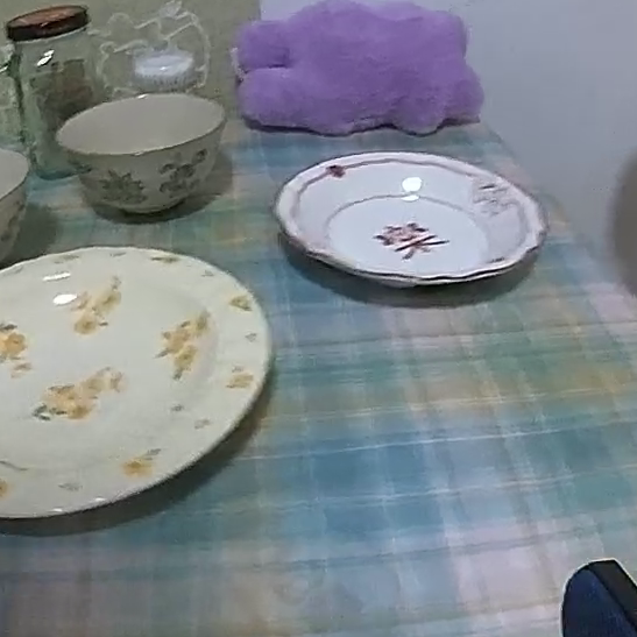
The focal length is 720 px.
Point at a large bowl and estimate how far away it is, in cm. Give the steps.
Pixel: (147, 153)
Edge pixels: (74, 167), (221, 140)
Span in the image = sqrt((221 - 74)**2 + (167 - 140)**2) = 149 px
Physical span ~ 10.3 cm
Depth = focal length * physical span / span in the image = 720 * 10.3 / 149 = 49.8 cm
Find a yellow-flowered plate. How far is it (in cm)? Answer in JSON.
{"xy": [76, 379], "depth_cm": 37.9}
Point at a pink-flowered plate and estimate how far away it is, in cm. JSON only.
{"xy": [386, 216], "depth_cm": 50.1}
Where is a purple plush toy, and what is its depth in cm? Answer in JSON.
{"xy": [334, 69], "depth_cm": 60.6}
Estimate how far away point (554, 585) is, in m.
0.274
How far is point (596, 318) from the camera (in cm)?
41.4
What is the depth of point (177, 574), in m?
0.289
